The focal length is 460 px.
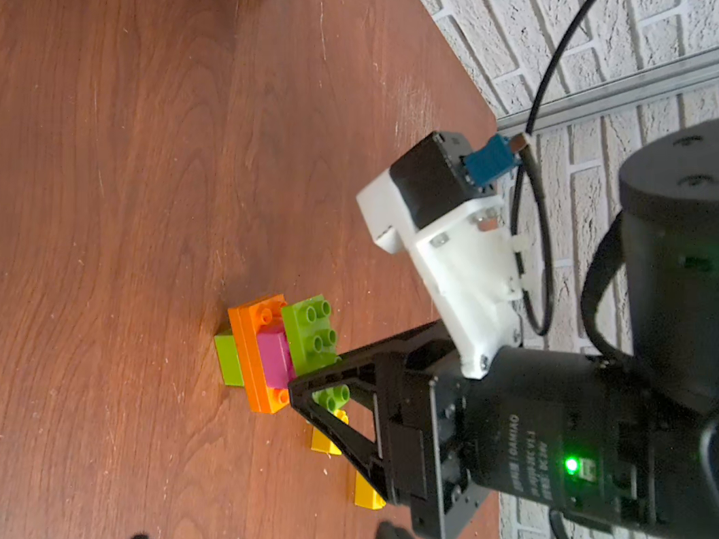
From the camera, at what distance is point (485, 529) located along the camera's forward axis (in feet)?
2.188

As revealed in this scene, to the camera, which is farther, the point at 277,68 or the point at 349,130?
the point at 349,130

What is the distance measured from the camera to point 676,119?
79.5cm

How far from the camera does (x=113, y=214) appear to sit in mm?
236

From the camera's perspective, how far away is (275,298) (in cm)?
28.2

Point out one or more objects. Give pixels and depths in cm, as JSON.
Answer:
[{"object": "pink block", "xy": [270, 353], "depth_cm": 26.9}]

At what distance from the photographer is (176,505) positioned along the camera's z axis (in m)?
0.249

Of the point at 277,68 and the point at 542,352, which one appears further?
the point at 277,68

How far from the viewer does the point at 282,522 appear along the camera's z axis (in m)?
0.321

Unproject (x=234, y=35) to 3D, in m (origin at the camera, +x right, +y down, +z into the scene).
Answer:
(-0.095, -0.162, 0.334)

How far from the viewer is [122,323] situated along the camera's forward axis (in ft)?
0.767

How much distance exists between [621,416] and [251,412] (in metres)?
0.214

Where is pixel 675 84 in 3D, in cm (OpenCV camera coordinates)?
(45.5, -25.5, 78.9)

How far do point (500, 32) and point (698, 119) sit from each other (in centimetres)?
31.1

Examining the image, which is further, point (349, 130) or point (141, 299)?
point (349, 130)

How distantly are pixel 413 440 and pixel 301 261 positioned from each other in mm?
198

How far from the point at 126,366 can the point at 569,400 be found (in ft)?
0.690

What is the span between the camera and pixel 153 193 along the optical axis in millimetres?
258
